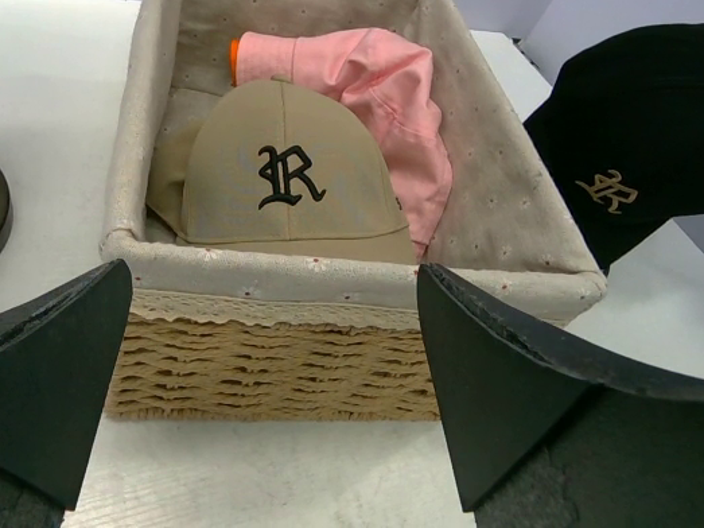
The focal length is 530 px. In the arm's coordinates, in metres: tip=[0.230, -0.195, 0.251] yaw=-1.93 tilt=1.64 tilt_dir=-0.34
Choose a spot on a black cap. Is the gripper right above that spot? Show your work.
Black cap: pixel (629, 129)
Where the gripper would land: (170, 498)
Offset right in the picture ≈ 0.302 m
Offset up in the picture ≈ 0.251 m
Picture right, in the arm's axes = (cos(yaw), sin(yaw)) = (cos(-1.93), sin(-1.93)) = (-0.352, -0.936)
Picture up, in the arm's axes = (-sin(yaw), cos(yaw)) = (0.936, -0.352)
Move = offset right × picture right + offset up × picture up = 0.302 × (-0.352, -0.936) + 0.251 × (0.936, -0.352) = (0.129, -0.371) m
New position = tip + move = (0.230, -0.195) + (0.129, -0.371) = (0.359, -0.566) m
Length of the move = √(0.129² + (-0.371)²) = 0.393 m
Lined up (within 0.02 m)? 0.393 ≥ 0.02, so no
